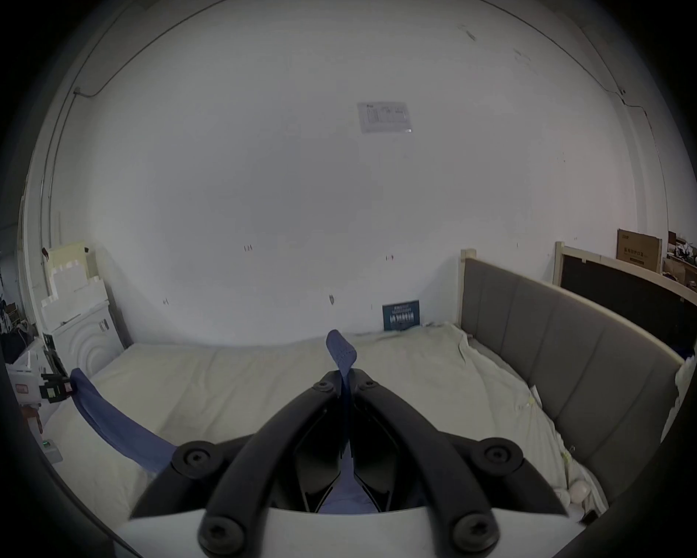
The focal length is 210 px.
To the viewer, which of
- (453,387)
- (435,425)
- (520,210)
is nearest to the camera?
(435,425)

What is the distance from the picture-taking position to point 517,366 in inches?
18.00

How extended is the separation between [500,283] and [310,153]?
0.878 metres

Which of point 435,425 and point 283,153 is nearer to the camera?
point 435,425

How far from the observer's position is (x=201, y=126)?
68.5 centimetres

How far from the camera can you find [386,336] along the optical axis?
0.892m

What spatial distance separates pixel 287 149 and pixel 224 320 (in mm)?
870

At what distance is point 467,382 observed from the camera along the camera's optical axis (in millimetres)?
512

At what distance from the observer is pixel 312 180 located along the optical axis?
808 millimetres

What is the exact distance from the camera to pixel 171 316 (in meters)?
0.932

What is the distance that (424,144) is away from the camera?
0.777 metres

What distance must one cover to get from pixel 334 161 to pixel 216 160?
1.832 feet

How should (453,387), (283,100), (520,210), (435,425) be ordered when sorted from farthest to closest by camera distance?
(520,210) → (283,100) → (453,387) → (435,425)

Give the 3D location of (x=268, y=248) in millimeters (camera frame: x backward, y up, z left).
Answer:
(-870, 135, 349)

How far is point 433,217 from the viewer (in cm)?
86.5

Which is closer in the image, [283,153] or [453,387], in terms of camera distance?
[453,387]

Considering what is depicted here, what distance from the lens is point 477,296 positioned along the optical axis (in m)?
0.718

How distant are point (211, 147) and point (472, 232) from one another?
1.322 meters

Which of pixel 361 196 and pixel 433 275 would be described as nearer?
pixel 361 196

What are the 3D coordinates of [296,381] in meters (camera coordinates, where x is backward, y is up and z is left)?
(-0.657, -0.355, 0.180)

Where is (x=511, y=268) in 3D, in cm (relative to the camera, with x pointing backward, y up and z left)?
(-94.1, 6.0, -90.7)

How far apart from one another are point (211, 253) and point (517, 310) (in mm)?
1232

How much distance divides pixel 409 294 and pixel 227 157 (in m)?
1.063
